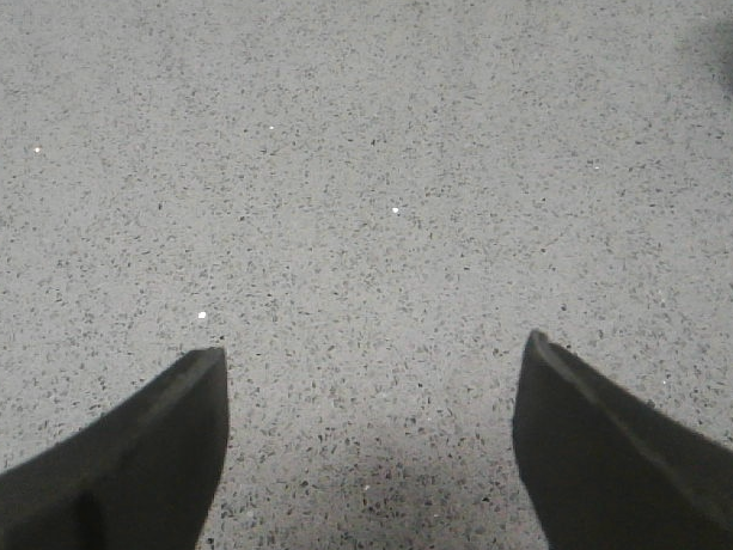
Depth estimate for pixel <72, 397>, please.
about 27.8 cm
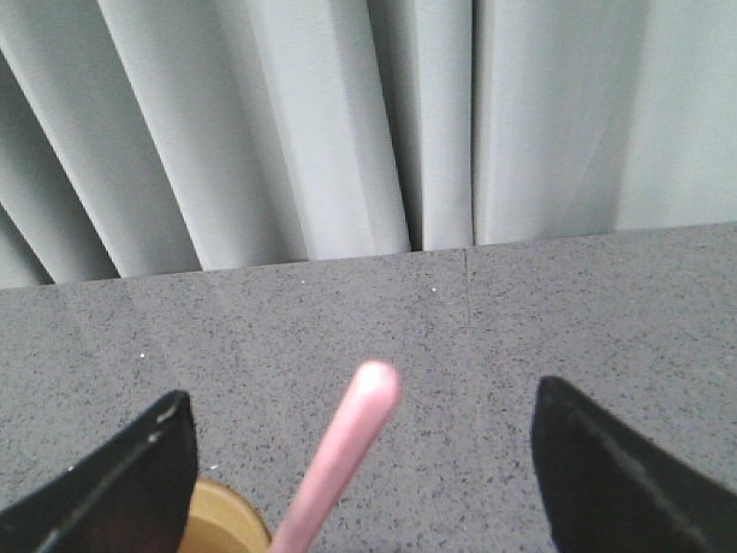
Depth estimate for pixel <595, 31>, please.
about 40.2 cm
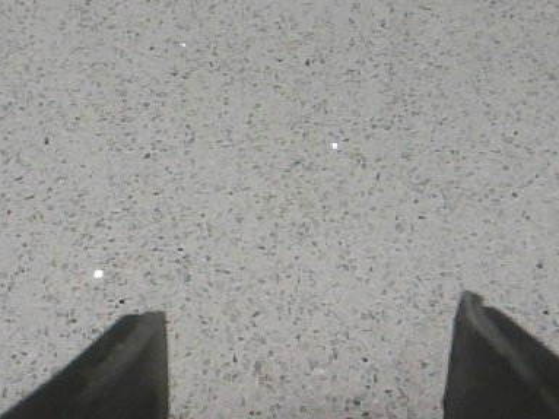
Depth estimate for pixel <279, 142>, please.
about 32.2 cm
